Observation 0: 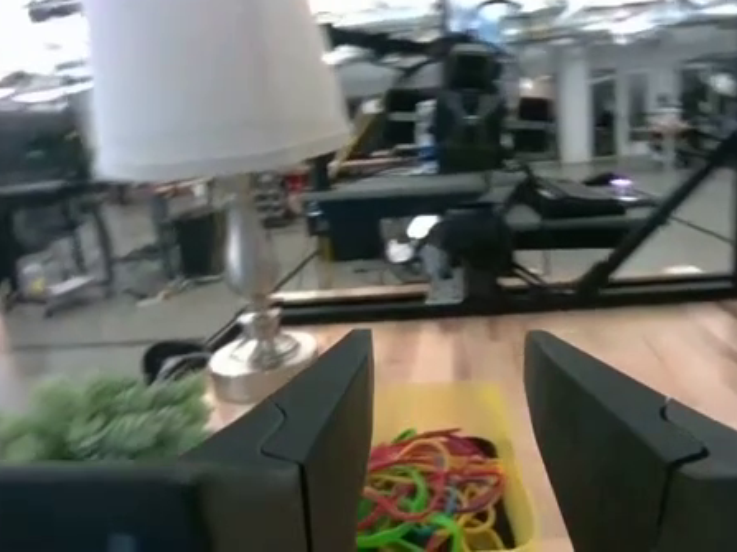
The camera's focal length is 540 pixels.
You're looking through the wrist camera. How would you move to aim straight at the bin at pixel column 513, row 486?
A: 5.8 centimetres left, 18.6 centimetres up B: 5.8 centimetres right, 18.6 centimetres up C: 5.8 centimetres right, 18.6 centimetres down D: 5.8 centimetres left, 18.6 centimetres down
C
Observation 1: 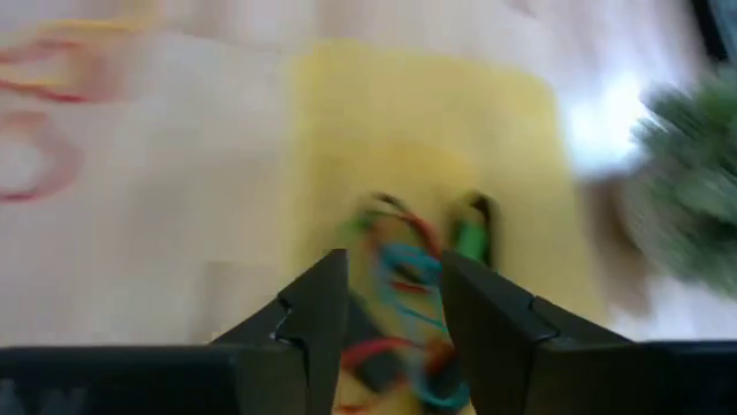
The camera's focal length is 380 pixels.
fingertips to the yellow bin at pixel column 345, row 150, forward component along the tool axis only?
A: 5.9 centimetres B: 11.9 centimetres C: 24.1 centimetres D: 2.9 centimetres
B
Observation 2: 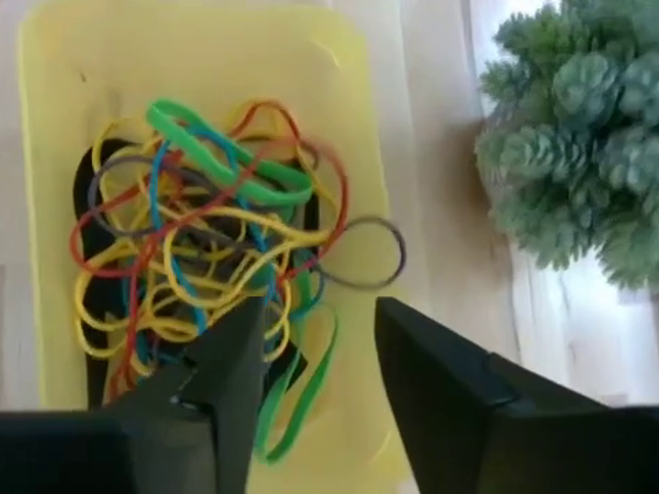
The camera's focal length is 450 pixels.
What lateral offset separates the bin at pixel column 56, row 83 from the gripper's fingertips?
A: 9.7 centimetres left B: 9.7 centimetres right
A
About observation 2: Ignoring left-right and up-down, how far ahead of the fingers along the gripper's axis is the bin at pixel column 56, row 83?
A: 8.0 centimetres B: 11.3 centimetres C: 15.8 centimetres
A
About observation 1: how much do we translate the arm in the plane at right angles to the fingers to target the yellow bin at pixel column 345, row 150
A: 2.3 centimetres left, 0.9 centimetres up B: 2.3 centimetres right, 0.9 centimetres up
A
